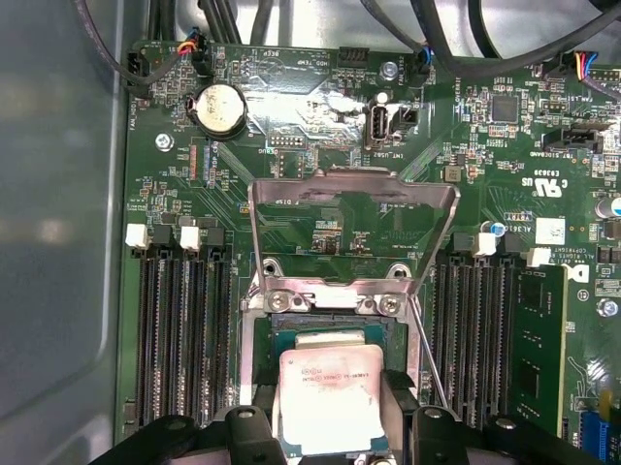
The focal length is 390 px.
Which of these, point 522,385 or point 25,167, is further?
point 522,385

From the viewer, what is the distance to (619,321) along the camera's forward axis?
170mm

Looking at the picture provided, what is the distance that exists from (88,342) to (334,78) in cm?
14.8

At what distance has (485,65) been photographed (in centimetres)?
16.2

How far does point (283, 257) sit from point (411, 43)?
0.318 feet

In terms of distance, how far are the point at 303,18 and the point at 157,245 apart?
0.412 feet

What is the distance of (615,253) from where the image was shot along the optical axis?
16.9cm

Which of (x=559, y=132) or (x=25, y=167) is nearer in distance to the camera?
(x=25, y=167)

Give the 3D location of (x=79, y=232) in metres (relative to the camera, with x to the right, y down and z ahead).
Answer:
(-0.084, -0.002, 0.139)

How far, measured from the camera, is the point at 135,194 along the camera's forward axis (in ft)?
0.54

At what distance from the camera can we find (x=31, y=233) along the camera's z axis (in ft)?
0.37

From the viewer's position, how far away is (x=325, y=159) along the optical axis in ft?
0.55

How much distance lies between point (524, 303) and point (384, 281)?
58 millimetres

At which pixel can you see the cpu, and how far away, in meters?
(328, 387), 0.156 meters

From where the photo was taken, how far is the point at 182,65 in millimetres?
166

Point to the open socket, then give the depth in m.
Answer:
(320, 326), 0.161 m

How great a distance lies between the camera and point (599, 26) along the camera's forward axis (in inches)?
6.16

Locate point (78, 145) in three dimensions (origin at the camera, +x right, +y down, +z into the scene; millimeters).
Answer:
(-82, -33, 136)
